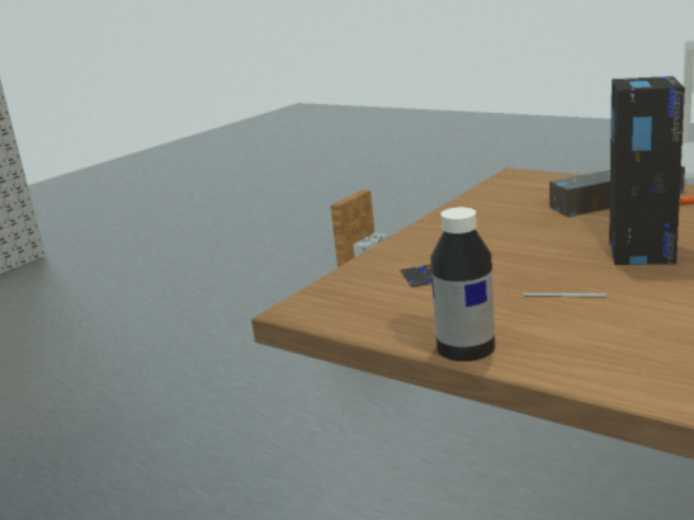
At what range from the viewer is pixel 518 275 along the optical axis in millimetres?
852

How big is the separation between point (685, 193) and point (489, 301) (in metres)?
0.521

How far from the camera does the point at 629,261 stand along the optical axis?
84.4 cm

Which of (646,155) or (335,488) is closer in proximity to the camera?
(646,155)

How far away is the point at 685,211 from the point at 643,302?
28.9cm

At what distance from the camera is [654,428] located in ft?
1.917

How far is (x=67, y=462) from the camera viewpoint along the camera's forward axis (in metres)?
2.240

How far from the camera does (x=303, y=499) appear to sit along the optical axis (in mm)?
1963

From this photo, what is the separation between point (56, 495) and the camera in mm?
2107

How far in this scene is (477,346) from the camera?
0.687 m

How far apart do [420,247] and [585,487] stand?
117.0cm

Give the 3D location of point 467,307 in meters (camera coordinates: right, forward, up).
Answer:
(0.104, 0.672, -0.041)

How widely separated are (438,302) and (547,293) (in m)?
0.166

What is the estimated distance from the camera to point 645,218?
82.2 cm

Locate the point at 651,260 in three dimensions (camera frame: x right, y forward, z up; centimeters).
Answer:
(33.6, 83.8, -0.1)

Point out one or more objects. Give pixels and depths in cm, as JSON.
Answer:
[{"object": "bottle", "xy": [462, 289], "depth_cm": 66.6}, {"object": "box", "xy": [645, 169], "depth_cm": 80.2}]
